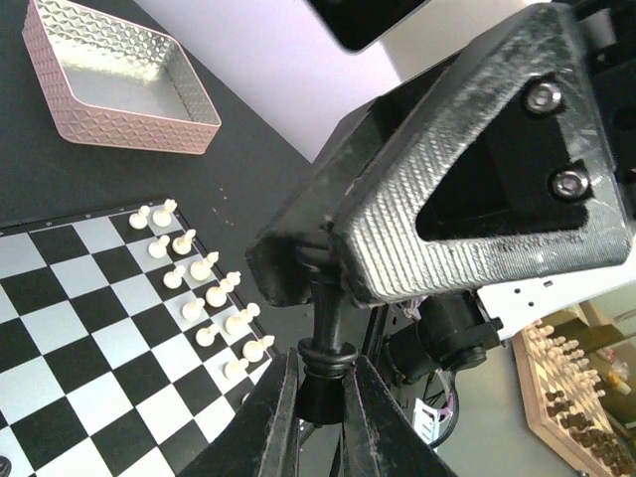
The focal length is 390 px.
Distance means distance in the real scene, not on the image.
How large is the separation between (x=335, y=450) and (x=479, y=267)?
363 millimetres

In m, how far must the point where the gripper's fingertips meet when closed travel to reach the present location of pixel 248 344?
0.281

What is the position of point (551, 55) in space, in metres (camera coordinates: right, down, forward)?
(0.051, -0.041, 0.086)

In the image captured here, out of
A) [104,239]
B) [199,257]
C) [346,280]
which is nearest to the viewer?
[346,280]

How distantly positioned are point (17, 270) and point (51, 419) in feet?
0.359

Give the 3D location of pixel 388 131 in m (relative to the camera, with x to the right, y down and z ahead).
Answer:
(0.021, -0.034, 0.123)

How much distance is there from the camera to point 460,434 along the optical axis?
0.516 m

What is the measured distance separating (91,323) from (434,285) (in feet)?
0.968

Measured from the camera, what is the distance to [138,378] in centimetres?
28.8

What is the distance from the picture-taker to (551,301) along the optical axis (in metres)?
0.388

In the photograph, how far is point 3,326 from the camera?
0.254 m

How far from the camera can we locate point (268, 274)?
0.083 metres

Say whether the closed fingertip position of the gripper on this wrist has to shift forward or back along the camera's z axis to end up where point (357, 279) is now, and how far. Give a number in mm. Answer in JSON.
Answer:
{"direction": "back", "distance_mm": 30}

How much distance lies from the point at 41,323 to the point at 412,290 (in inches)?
11.56

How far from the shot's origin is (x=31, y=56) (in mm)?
417

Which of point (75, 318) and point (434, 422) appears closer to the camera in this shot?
point (75, 318)

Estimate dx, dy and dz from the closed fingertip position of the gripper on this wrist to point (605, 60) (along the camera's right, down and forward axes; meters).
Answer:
(0.072, -0.079, 0.003)

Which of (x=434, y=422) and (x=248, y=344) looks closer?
(x=248, y=344)

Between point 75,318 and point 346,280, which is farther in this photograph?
point 75,318

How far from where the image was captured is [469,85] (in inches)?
3.04

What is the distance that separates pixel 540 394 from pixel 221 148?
2.163ft

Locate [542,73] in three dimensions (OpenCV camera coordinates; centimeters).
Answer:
(4.9, -3.7, 8.5)

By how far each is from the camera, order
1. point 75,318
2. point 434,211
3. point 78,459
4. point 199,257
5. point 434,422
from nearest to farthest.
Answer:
point 434,211 < point 78,459 < point 75,318 < point 199,257 < point 434,422

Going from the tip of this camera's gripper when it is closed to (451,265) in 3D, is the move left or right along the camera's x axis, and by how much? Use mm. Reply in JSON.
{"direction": "right", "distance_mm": 24}

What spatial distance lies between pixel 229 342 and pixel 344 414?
11.50 inches

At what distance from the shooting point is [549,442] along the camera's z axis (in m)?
0.636

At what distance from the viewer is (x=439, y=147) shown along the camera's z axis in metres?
0.073
